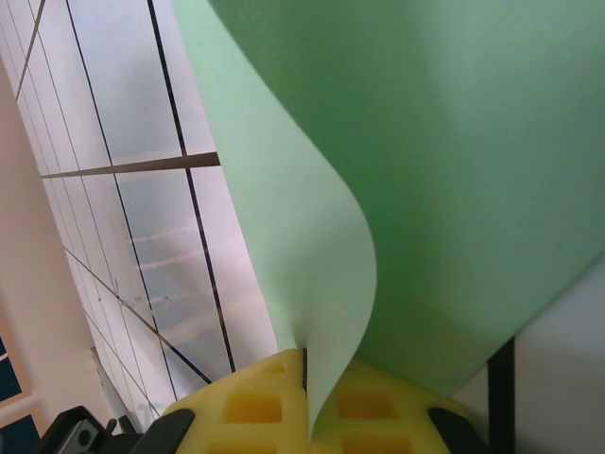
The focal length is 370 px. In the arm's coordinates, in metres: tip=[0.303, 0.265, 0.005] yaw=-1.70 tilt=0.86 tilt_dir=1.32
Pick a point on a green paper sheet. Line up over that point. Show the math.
Green paper sheet: pixel (457, 113)
Going straight down, the gripper lands at: (317, 364)
Error right in the picture: about 0.030 m
Error up in the picture: about 0.062 m
Picture right, in the arm's axes = (cos(yaw), sin(yaw)) = (cos(-1.70), sin(-1.70)) = (-0.129, -0.992)
Picture up, in the arm's axes = (-sin(yaw), cos(yaw)) = (0.992, -0.129)
Move = error right * picture right + error up * picture up = 0.030 * (-0.129, -0.992) + 0.062 * (0.992, -0.129) = (0.058, -0.038) m
New position = tip + move = (0.303, 0.265) + (0.058, -0.038) = (0.361, 0.227) m
Distance to move = sqrt(0.058^2 + (-0.038)^2) = 0.069 m
Lined up to begin with (within 0.02 m)? 0.069 >= 0.02, so no
